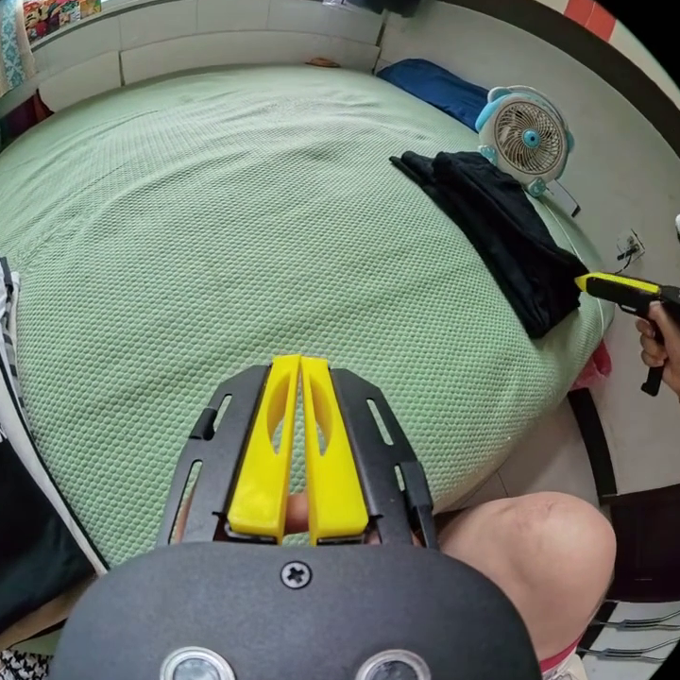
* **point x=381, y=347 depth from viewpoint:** 11.6 in
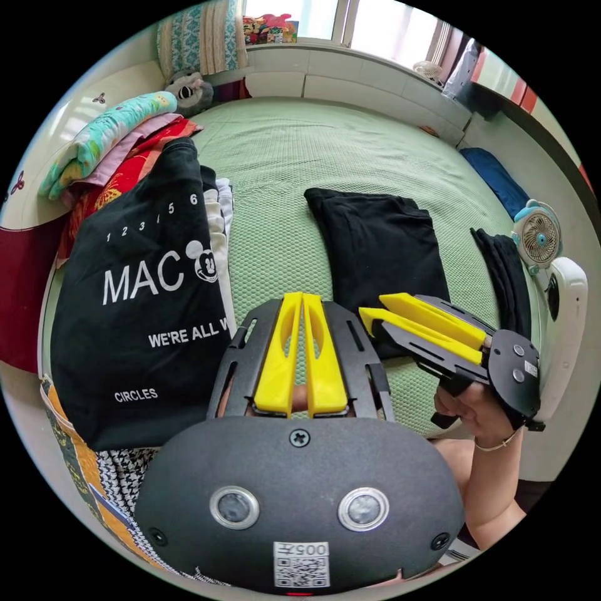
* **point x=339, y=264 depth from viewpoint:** 11.0 in
